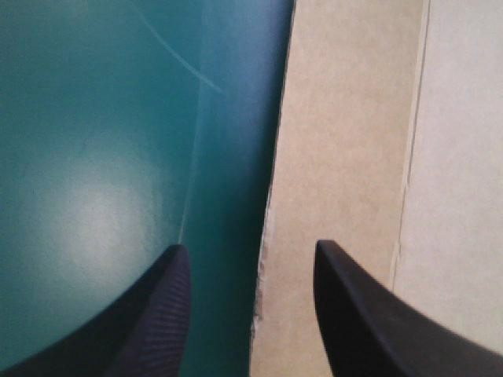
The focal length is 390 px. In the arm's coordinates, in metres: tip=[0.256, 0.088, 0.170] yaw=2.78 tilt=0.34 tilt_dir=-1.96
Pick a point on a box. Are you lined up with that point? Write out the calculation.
Box: at (346, 157)
Going straight down, the gripper lands at: (249, 220)
Offset right in the image ~ 0.055 m
Offset up in the image ~ 0.035 m
Image right, in the arm's axes = (cos(yaw), sin(yaw)) = (cos(2.78), sin(2.78)) = (-0.935, 0.354)
Image up, in the arm's axes = (-sin(yaw), cos(yaw)) = (-0.354, -0.935)
Move = offset right * image right + offset up * image up = 0.055 * (-0.935, 0.354) + 0.035 * (-0.354, -0.935) = (-0.064, -0.013) m
Target = tip + move = (0.256, 0.088) + (-0.064, -0.013) = (0.192, 0.075) m
Distance to move = sqrt((-0.064)**2 + (-0.013)**2) = 0.065 m
Lined up (within 0.02 m)? 0.065 >= 0.02, so no
